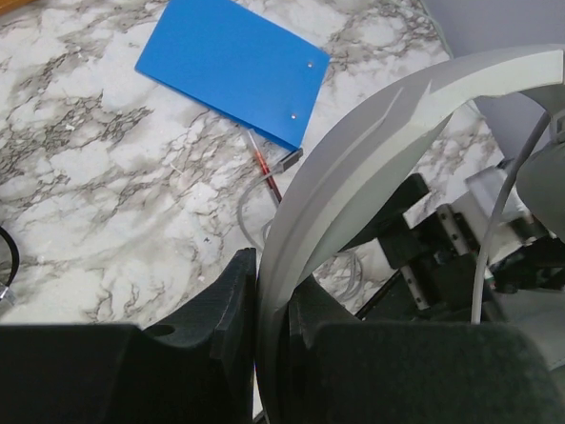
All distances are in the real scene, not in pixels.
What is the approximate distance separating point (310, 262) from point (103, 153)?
39.4 centimetres

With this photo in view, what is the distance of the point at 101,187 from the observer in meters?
0.42

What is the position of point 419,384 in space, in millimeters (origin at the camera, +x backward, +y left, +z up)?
(-31, -11, -14)

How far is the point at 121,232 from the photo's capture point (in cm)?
41.9

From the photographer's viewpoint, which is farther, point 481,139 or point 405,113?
point 481,139

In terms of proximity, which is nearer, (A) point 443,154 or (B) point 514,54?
(B) point 514,54

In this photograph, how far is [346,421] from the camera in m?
0.03

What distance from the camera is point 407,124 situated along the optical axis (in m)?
0.09

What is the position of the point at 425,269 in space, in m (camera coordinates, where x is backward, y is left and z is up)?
(-0.365, -0.141, -0.056)

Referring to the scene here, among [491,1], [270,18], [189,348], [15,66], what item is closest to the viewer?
[189,348]

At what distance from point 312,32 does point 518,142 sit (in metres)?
0.47

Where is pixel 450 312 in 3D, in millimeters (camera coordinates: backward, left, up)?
(-326, -148, -89)

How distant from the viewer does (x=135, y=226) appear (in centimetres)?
42.6

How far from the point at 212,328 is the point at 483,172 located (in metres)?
0.27

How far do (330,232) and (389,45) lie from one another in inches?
25.40

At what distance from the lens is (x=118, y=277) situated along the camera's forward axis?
41.1cm

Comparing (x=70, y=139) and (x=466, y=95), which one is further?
(x=70, y=139)

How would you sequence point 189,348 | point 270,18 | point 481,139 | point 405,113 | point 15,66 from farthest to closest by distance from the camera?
point 481,139 → point 270,18 → point 15,66 → point 405,113 → point 189,348

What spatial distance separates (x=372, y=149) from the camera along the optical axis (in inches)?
3.49

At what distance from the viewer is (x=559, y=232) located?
134 millimetres

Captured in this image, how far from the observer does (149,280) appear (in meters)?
0.42

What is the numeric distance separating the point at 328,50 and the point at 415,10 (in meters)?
0.24

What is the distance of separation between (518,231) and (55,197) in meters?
0.43
